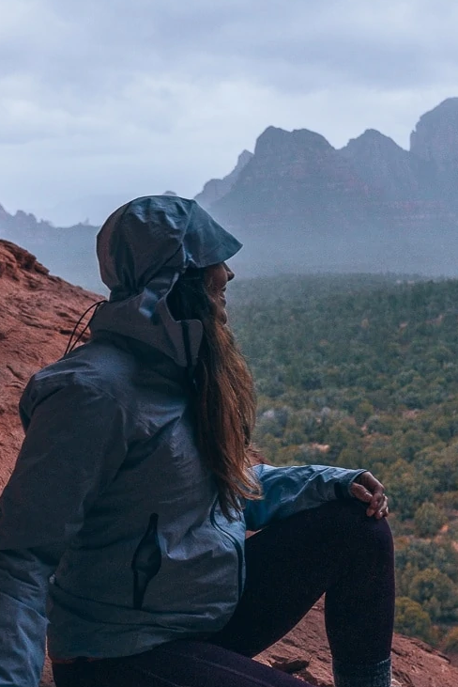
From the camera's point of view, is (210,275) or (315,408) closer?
(210,275)

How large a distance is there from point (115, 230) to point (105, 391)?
0.48 meters

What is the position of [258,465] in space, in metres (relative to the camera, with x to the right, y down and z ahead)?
(0.10, 0.40, 2.81)

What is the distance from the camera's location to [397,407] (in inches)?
926

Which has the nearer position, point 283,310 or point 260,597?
point 260,597

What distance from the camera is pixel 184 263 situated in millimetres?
2316

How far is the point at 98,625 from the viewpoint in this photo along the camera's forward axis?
224 cm

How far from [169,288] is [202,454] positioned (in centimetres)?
47

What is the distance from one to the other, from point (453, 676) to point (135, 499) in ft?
10.00

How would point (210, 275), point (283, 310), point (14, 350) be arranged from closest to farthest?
1. point (210, 275)
2. point (14, 350)
3. point (283, 310)

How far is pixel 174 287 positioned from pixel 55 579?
2.85 ft

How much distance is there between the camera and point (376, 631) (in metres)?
2.54

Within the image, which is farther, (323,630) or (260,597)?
(323,630)

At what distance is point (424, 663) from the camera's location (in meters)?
4.55

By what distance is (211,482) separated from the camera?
240cm

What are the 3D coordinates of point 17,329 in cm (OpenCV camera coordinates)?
(-142, -9, 559)

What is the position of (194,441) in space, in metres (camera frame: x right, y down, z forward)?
(-0.10, 0.27, 2.35)

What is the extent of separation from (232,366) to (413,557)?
38.9ft

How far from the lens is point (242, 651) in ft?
8.57

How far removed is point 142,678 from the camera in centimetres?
222

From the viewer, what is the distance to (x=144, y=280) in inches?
91.2

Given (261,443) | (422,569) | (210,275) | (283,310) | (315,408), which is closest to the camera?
(210,275)

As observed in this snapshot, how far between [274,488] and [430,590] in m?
10.5
